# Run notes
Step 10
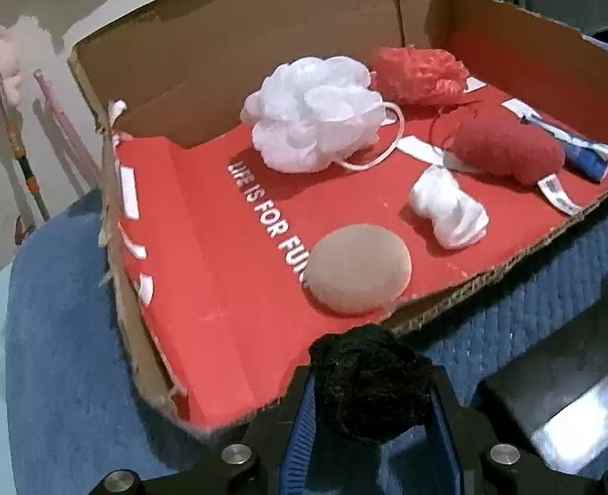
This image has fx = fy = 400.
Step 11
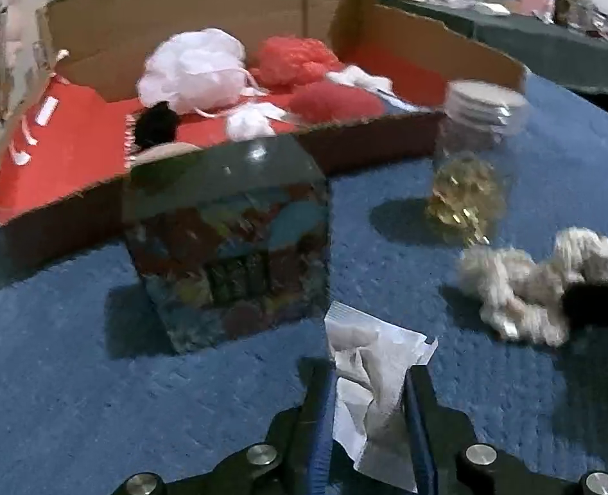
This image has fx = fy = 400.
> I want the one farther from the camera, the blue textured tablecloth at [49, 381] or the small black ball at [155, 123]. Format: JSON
{"value": "small black ball"}
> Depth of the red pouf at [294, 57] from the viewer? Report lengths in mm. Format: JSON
{"value_mm": 336}
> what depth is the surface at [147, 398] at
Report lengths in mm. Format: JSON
{"value_mm": 136}
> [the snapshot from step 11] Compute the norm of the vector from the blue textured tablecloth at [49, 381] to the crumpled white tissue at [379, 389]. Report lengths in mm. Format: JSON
{"value_mm": 139}
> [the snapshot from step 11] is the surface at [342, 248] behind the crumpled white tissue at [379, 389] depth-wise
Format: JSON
{"value": true}
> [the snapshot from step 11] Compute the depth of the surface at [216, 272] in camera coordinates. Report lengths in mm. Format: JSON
{"value_mm": 134}
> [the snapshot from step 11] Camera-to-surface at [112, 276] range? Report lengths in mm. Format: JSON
{"value_mm": 186}
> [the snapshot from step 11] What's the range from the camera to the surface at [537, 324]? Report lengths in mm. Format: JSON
{"value_mm": 140}
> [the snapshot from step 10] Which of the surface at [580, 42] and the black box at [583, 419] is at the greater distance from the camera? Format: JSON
{"value": "surface at [580, 42]"}
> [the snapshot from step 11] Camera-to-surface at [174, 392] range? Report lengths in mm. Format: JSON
{"value_mm": 138}
